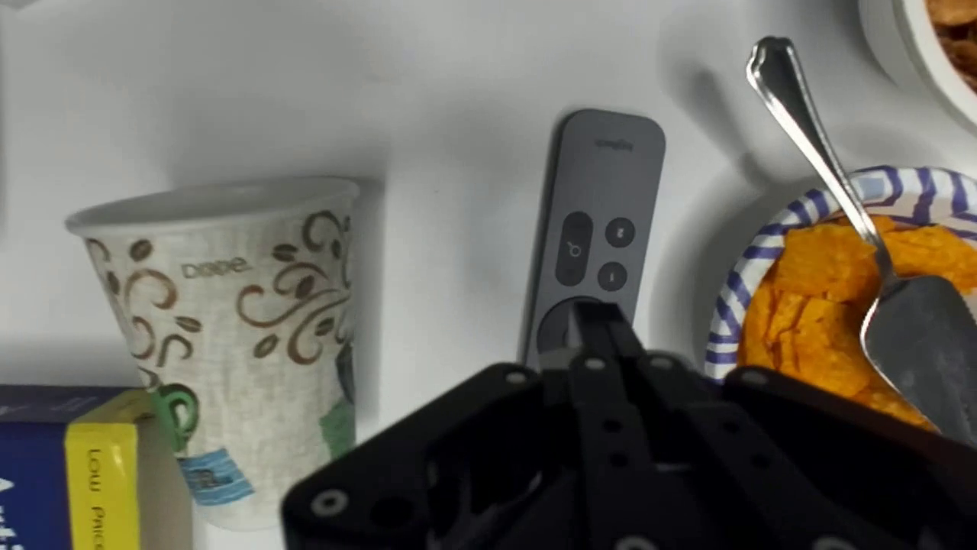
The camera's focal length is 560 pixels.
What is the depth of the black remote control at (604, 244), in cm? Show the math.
Actual size: about 4.9 cm
Edges: (535, 233), (646, 252)
Size in pixels = sqrt((646 - 535)^2 + (252 - 233)^2) = 113 px
Depth = focal length * actual size / size in pixels = 560 * 4.9 / 113 = 24.3 cm
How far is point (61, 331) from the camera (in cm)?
23.6
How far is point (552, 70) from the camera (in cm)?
23.6
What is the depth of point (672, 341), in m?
0.263
